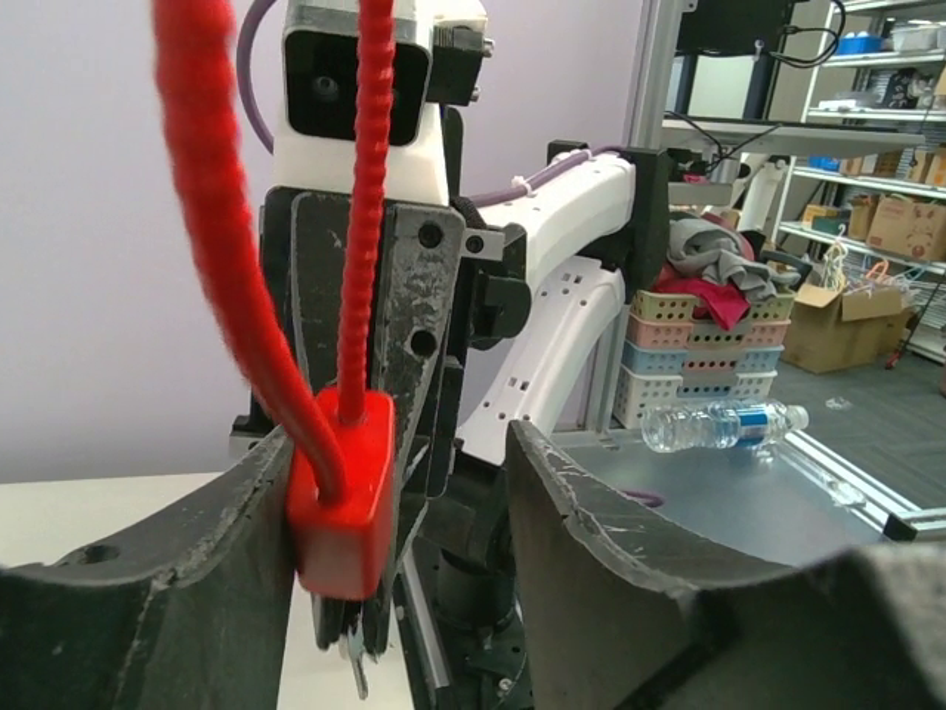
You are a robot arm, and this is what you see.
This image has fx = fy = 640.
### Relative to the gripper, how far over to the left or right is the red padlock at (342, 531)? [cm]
1 cm left.

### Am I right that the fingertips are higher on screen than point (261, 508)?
Yes.

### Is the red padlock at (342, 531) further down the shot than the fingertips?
Yes.

